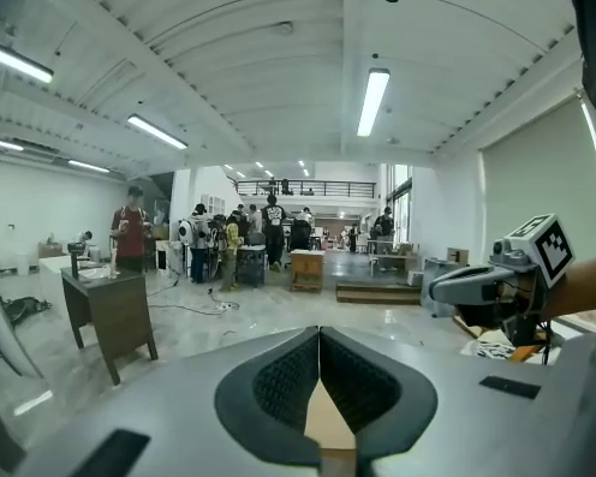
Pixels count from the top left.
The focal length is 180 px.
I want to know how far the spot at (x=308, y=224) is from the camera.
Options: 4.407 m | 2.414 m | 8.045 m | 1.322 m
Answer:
4.407 m
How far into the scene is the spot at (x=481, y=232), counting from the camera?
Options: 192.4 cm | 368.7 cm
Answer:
192.4 cm
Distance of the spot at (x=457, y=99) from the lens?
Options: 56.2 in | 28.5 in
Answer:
56.2 in
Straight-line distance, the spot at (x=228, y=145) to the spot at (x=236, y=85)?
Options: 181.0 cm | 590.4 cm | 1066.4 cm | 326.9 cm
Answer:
181.0 cm
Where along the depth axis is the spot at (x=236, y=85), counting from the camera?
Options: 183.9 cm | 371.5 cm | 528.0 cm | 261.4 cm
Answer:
183.9 cm
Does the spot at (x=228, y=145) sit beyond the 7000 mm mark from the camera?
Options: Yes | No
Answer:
No
